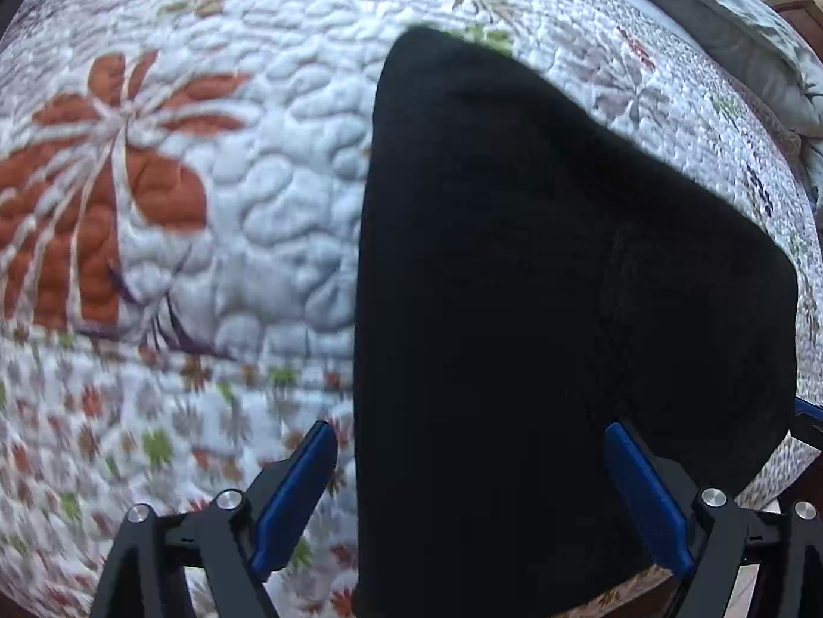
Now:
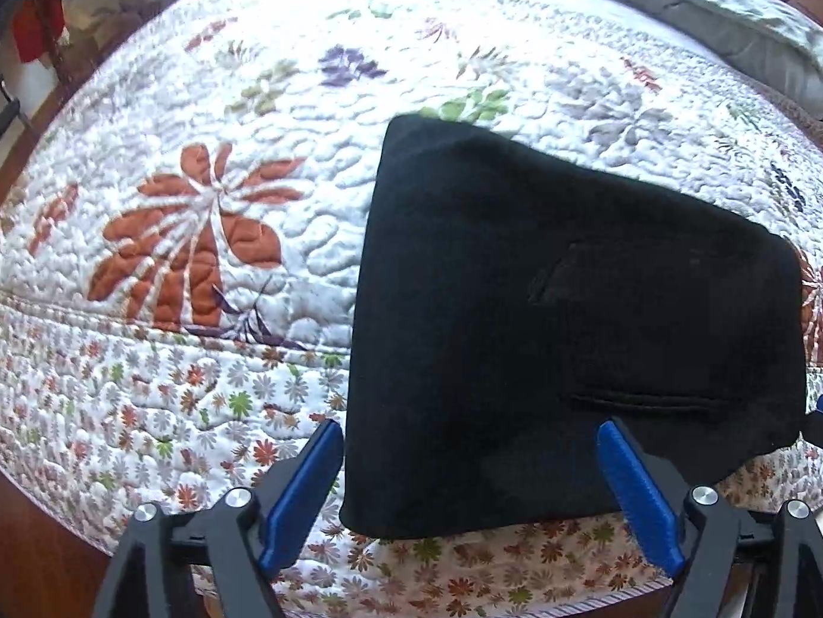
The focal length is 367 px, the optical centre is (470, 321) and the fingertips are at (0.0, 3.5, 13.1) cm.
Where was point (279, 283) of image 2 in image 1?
[203, 258]
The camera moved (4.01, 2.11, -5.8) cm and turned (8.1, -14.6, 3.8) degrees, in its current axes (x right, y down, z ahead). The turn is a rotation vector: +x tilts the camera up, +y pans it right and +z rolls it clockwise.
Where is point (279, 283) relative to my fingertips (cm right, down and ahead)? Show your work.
Match in image 1: (203, 258)
Lens distortion: too large to triangulate
Depth ≈ 19.1 cm
Right of the camera ≈ -11.0 cm
Down from the camera ≈ -2.2 cm
From the fingertips = (right, down, depth) - fingertips = (-11.0, -2.2, 19.1) - (0.0, 3.5, 13.1) = (-11.0, -5.7, 6.0) cm
Between the fingers? no
